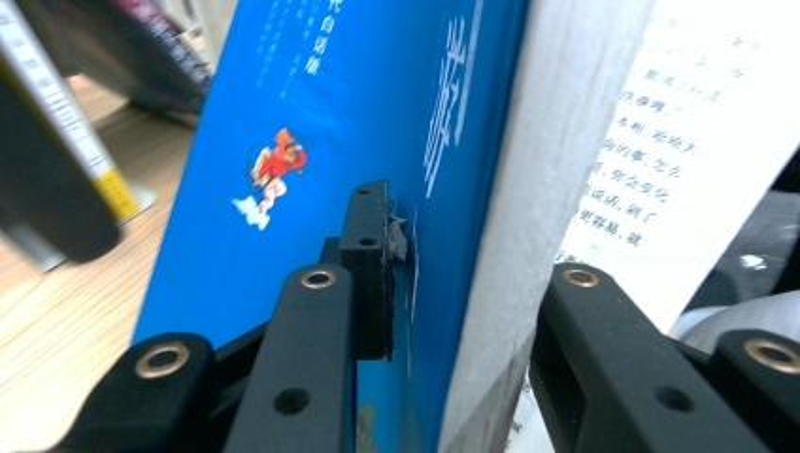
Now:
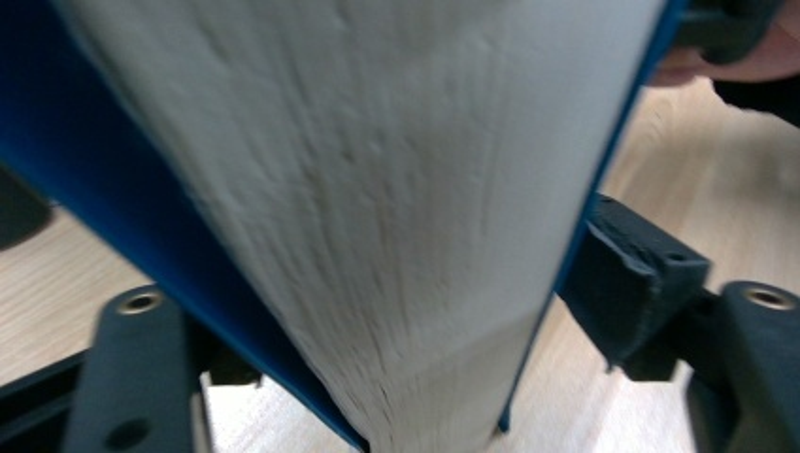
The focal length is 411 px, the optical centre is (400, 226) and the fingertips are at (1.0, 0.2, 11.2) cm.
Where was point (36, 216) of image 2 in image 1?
[110, 236]
